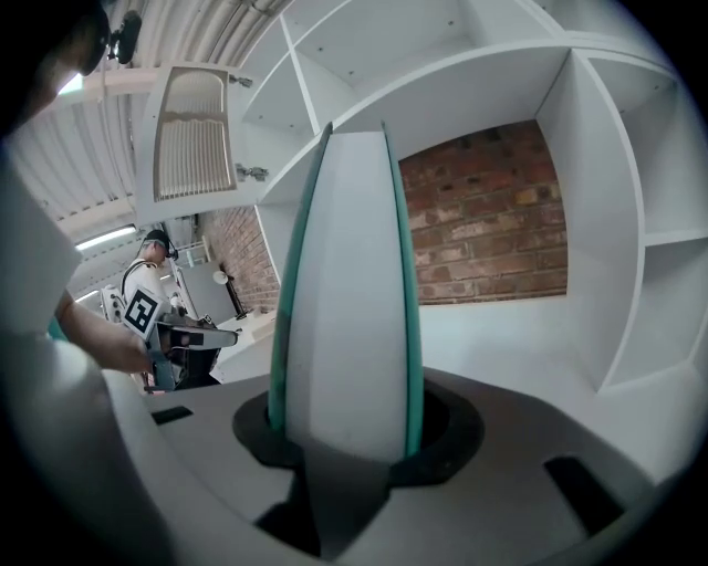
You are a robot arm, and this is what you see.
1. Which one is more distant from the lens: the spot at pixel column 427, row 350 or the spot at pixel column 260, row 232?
the spot at pixel column 260, row 232
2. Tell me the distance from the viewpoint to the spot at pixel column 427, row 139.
11.5 inches
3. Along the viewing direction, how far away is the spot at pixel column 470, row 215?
15.4 inches
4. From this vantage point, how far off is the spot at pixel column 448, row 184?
15.5 inches
